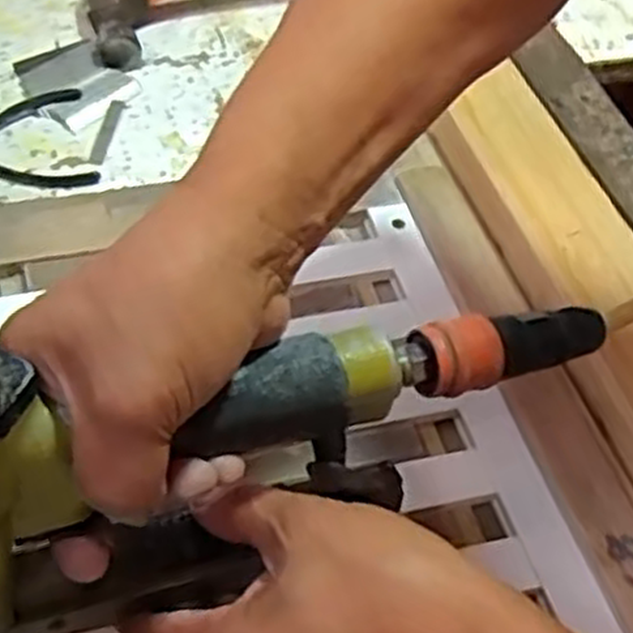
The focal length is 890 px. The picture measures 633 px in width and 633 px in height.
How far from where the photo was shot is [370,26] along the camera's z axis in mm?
281

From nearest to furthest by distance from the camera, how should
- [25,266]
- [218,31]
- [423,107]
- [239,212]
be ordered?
[239,212] < [423,107] < [25,266] < [218,31]

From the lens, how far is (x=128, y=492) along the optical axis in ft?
0.83

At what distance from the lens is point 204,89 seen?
622mm

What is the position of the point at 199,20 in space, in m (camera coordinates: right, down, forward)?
(-0.091, -0.226, 0.674)

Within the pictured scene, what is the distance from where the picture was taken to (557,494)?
1.349ft

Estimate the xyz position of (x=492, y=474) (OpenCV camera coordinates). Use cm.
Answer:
(8.0, 7.3, 41.9)

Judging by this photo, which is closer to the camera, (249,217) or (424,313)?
(249,217)

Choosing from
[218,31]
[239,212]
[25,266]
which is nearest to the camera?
[239,212]

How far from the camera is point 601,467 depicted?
42.0 cm

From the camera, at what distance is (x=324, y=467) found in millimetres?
355

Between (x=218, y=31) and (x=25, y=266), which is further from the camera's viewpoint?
(x=218, y=31)

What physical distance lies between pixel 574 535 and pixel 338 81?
0.23 m

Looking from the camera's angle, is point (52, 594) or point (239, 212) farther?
point (52, 594)

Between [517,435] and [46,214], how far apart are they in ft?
0.91

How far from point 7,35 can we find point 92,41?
63 mm

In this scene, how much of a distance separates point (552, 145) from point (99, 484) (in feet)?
1.20

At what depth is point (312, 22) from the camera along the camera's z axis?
0.935 ft

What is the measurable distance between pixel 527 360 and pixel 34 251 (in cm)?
27.2

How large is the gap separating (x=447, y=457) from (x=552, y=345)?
0.10 metres

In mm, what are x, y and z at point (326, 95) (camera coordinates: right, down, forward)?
(2, -68, 276)

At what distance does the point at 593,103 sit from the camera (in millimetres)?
553

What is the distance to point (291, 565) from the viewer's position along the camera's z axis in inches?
11.11
